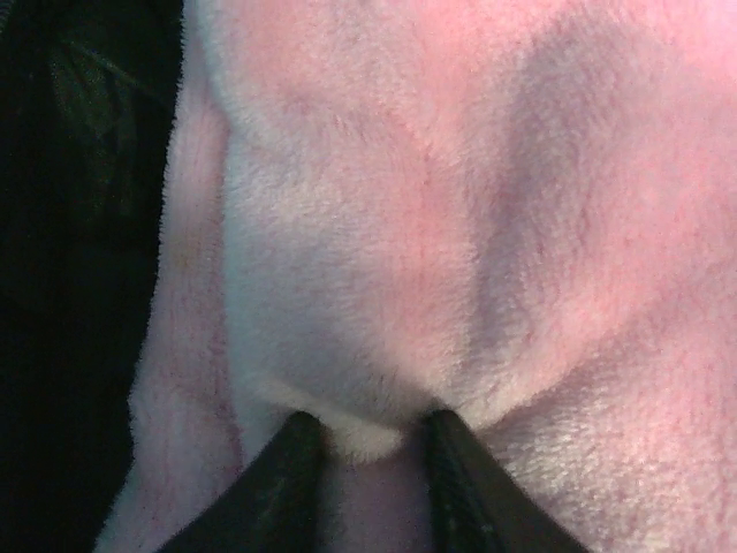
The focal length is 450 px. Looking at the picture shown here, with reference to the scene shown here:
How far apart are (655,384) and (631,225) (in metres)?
0.030

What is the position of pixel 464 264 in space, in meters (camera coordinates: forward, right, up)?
(0.089, 0.019, 0.003)

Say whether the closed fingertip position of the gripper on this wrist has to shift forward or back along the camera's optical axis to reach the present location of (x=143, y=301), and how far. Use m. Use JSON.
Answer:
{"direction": "forward", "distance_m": 0.024}

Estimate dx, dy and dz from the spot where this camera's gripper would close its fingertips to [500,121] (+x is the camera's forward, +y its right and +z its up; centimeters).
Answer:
(1.6, 3.2, 7.2)

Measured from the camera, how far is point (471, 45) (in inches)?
4.38

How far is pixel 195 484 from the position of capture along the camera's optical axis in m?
0.088

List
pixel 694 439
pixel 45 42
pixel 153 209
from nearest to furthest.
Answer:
pixel 694 439, pixel 45 42, pixel 153 209

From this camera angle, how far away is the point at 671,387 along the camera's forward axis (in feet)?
0.266

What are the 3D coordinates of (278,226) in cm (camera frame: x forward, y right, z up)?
(8.6, -1.8, 1.0)

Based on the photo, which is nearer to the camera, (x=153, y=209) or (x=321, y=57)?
(x=321, y=57)

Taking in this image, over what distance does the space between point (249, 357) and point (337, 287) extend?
22 mm

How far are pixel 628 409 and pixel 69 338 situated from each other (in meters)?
0.117

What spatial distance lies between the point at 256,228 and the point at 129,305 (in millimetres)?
52

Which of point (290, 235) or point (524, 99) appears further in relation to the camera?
point (524, 99)

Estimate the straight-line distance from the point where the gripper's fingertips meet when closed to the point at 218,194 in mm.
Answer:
61

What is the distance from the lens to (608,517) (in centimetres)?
7.9

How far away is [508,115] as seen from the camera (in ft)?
0.364

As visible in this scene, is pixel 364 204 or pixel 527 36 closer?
pixel 364 204

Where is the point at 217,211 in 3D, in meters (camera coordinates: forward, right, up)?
(0.095, -0.033, 0.014)

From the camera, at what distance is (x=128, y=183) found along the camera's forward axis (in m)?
0.128

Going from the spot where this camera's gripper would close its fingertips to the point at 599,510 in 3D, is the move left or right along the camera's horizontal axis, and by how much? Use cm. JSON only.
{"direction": "right", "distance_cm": 4.0}

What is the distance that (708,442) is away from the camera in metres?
0.079

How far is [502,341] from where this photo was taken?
8.2 cm

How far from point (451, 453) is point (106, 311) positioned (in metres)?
0.089

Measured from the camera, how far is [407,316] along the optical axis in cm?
8.4

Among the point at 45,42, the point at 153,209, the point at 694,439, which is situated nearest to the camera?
the point at 694,439

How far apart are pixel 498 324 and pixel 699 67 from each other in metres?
0.077
